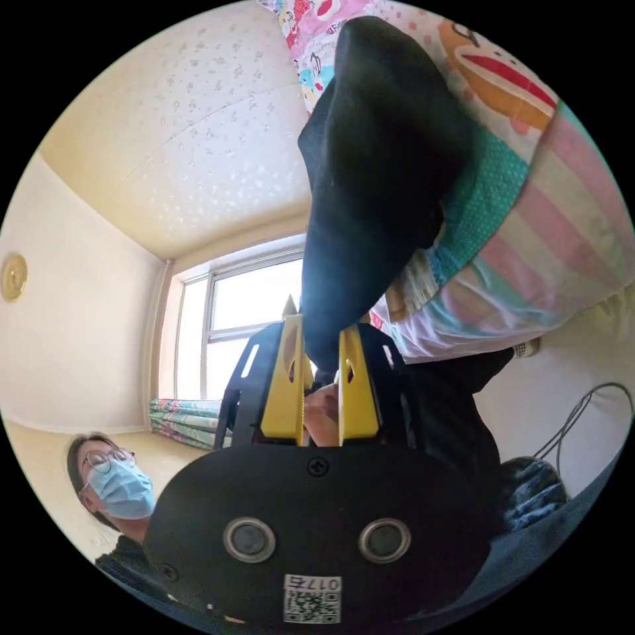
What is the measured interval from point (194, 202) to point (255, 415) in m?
2.415

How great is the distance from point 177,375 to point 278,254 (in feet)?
6.912

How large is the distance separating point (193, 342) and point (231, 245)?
4.413 ft

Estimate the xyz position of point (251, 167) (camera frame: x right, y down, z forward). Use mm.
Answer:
(-617, -1480, 1318)

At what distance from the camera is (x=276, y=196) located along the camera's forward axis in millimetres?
1705

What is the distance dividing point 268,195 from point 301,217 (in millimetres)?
467

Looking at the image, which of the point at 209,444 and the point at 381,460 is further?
the point at 209,444

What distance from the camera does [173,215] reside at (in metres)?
1.582

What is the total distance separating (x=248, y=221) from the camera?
6.452ft

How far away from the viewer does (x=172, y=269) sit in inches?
87.84

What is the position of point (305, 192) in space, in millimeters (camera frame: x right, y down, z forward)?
(-116, -1407, 1698)

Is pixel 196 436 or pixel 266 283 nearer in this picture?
pixel 196 436

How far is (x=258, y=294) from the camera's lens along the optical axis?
2.080 m

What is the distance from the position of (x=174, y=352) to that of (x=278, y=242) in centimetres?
205.7

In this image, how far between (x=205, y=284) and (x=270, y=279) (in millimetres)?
1070

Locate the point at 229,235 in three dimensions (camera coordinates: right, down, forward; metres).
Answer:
(-1.141, -1.155, 2.116)

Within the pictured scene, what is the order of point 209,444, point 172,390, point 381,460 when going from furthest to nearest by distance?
point 172,390
point 209,444
point 381,460

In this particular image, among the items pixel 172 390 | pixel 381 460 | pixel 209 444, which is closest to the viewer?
pixel 381 460

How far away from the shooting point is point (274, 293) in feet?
6.694

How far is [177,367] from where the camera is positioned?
208.5 centimetres

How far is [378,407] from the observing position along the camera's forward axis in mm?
66

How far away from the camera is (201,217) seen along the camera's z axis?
1752 millimetres

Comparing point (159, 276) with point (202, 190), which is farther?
point (159, 276)
